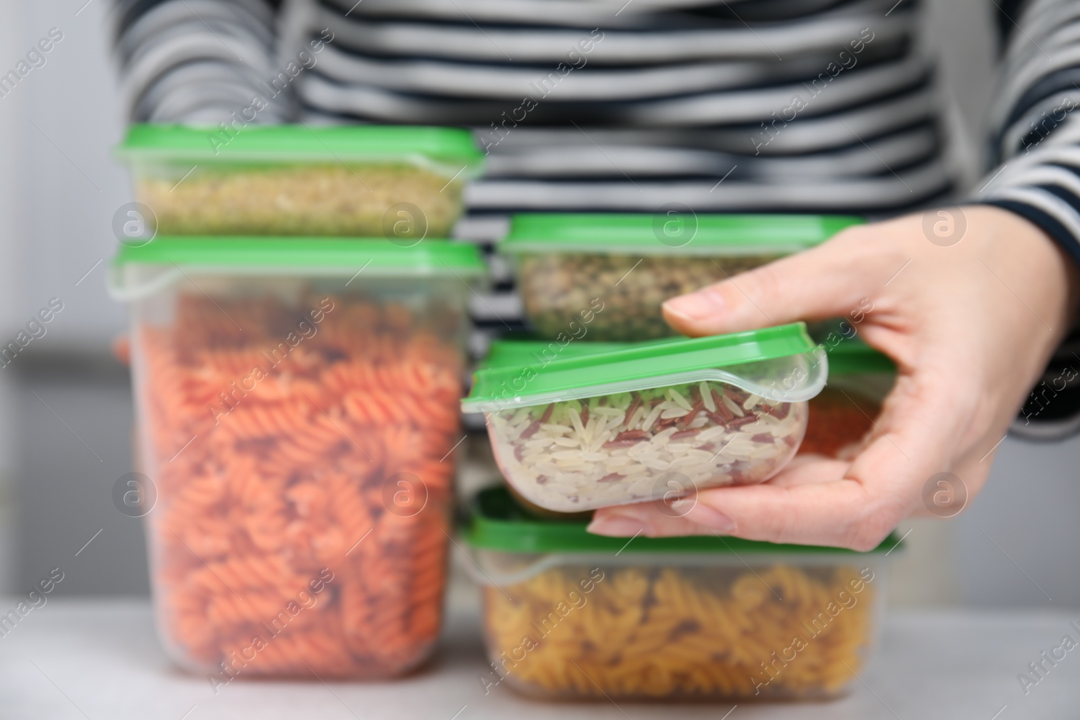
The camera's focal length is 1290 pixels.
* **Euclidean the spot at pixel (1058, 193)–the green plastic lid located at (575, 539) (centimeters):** 20.8
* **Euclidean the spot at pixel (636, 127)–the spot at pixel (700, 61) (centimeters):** 3.9
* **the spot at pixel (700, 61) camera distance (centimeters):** 55.2
